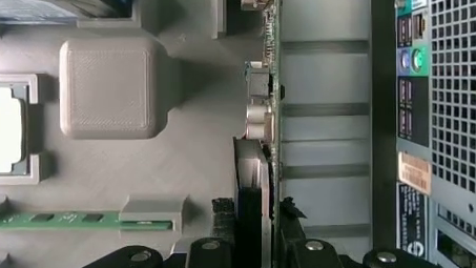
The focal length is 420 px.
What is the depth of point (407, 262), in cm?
9.8
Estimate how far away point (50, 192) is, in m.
0.25
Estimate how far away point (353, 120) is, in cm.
26.6
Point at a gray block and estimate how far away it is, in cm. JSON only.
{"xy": [111, 76], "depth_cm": 11.6}
